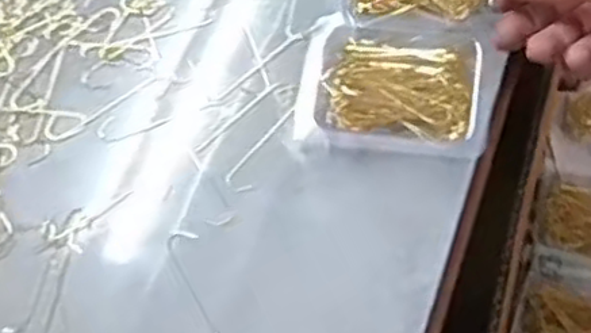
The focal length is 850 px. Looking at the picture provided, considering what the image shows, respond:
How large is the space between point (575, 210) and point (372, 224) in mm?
264

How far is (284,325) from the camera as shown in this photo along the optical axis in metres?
0.394

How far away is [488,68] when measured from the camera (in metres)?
0.415

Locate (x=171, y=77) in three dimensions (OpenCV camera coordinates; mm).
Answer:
(-65, -47, 459)

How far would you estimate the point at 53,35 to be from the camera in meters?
0.482

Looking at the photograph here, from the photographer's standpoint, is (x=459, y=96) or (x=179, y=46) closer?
(x=459, y=96)

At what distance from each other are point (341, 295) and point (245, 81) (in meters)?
0.126

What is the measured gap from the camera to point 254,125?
1.427 feet

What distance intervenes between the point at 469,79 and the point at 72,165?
0.202 metres

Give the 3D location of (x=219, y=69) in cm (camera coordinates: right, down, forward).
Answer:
(-3.9, -5.1, 45.6)

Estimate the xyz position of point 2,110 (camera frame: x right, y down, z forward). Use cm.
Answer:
(-15.1, -3.0, 46.7)

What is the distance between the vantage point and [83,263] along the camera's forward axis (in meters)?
0.421

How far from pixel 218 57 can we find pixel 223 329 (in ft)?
0.473

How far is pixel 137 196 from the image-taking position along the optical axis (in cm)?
43.1

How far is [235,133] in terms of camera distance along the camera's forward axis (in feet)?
1.429

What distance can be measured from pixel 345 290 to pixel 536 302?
24.8 centimetres

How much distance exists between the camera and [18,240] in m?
0.431

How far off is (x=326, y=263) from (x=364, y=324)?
1.32 inches

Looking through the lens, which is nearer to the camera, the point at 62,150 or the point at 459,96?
the point at 459,96

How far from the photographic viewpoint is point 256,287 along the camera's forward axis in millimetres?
404
